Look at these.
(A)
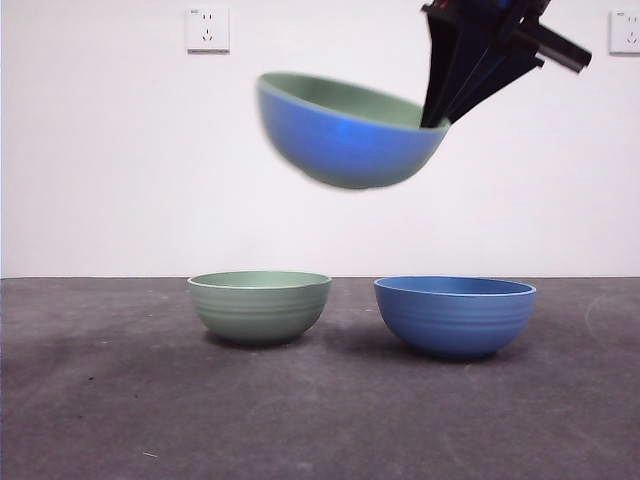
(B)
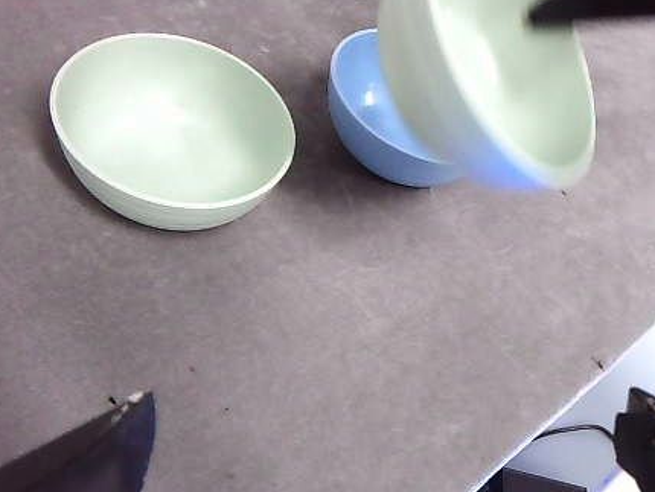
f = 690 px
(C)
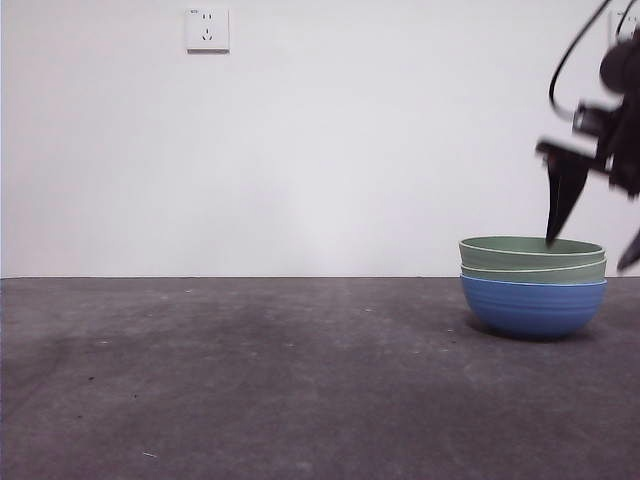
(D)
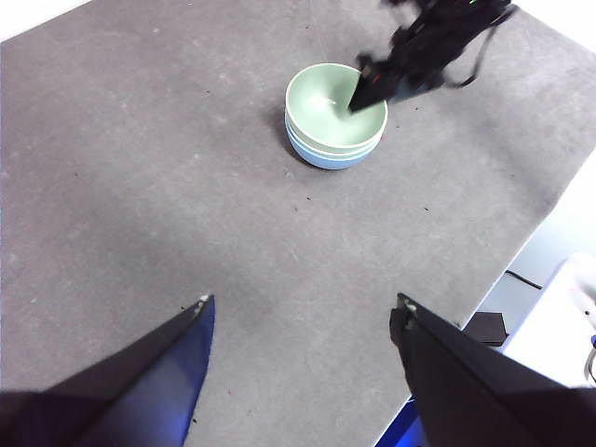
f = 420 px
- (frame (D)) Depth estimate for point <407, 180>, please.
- 61.8 cm
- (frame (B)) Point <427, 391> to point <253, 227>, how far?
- 15.5 cm
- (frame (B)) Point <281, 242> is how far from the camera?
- 45.8 cm
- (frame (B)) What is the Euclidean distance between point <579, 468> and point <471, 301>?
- 102.7 cm
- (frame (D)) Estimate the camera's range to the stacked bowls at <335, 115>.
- 60.7 cm
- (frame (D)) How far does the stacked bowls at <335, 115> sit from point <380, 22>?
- 29.7 cm
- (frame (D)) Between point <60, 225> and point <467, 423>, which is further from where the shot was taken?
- point <60, 225>
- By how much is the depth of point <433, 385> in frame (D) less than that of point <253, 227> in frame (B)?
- 35.7 cm
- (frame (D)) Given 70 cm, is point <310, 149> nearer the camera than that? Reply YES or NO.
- YES
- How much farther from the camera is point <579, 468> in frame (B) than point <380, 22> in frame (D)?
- 54.4 cm
